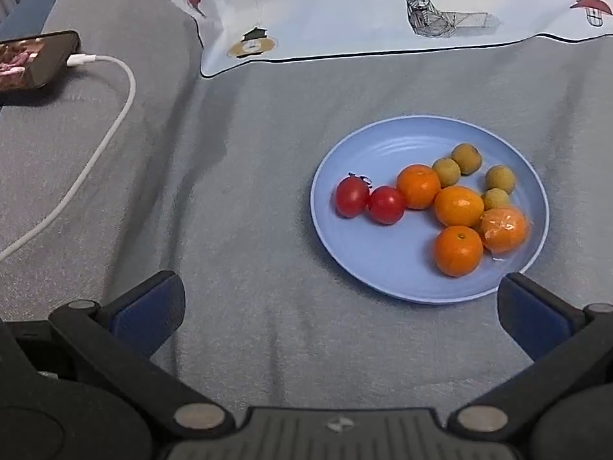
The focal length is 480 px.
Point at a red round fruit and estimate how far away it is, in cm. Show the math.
Position in the image: (351, 191)
Opposite edges: (337, 211), (366, 182)
Size in the image = sqrt((366 - 337)**2 + (211 - 182)**2) = 41 px
Actual size ~ 3.4 cm
Depth = focal length * actual size / size in the image = 480 * 3.4 / 41 = 39.8 cm
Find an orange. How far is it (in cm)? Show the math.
Position in the image: (459, 247)
Opposite edges: (458, 226), (458, 276)
Size in the image = 276 - 226 = 50 px
Actual size ~ 3.9 cm
Depth = focal length * actual size / size in the image = 480 * 3.9 / 50 = 37.4 cm
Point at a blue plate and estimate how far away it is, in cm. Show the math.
Position in the image: (390, 259)
Opposite edges: (311, 190), (547, 229)
Size in the image = sqrt((547 - 311)**2 + (229 - 190)**2) = 239 px
Actual size ~ 19.9 cm
Depth = focal length * actual size / size in the image = 480 * 19.9 / 239 = 40.0 cm
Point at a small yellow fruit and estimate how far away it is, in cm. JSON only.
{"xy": [466, 156], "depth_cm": 42.5}
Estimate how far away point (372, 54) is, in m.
0.57
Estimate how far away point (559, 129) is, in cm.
46.3
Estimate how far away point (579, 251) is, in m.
0.36
